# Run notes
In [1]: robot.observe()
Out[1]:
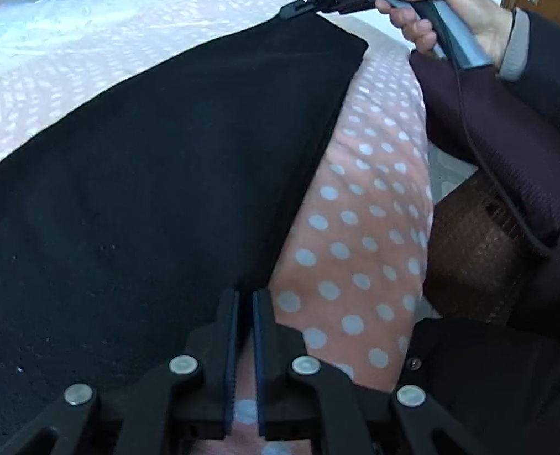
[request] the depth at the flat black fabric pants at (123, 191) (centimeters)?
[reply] 15 centimetres
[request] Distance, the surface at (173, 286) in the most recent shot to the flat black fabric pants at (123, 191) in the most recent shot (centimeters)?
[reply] 6 centimetres
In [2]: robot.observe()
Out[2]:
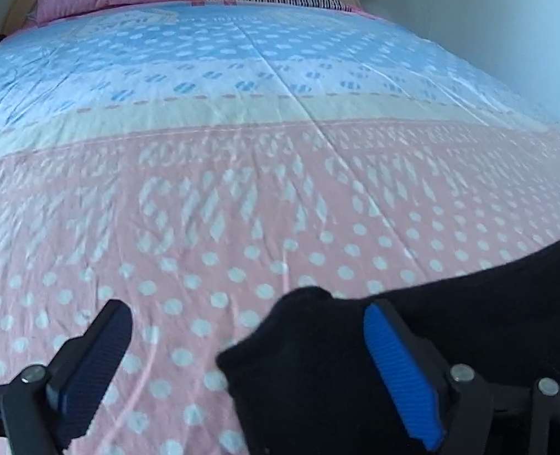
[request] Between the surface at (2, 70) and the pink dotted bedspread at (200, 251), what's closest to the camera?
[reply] the pink dotted bedspread at (200, 251)
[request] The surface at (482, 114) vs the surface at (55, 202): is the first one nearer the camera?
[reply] no
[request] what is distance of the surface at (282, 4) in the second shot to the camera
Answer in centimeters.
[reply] 116 centimetres
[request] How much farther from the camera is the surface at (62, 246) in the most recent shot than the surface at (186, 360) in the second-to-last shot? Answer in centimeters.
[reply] 11 centimetres
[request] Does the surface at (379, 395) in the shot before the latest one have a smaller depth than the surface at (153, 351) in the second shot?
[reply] yes
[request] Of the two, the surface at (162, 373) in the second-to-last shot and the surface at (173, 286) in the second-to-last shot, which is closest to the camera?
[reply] the surface at (162, 373) in the second-to-last shot
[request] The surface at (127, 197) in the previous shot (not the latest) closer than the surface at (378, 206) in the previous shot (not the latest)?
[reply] yes
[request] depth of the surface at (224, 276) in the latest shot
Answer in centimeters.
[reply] 19 centimetres
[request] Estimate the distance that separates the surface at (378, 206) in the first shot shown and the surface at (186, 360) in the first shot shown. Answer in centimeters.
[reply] 15 centimetres
